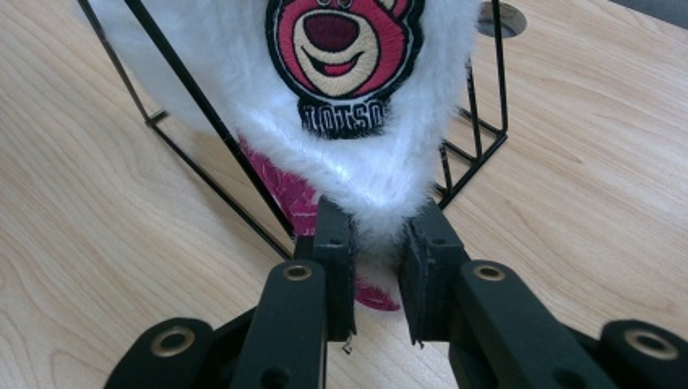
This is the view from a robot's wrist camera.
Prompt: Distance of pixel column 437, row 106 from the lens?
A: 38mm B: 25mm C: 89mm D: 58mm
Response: C

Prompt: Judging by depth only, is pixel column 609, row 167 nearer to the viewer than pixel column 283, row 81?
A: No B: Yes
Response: A

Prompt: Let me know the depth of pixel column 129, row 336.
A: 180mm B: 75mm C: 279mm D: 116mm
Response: A

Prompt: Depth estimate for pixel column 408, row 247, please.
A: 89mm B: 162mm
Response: A

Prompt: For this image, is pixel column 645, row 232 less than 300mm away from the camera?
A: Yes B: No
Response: A

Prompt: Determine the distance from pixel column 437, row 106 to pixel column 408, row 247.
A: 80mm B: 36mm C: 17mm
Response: B

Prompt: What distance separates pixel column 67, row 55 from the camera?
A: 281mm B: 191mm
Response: A

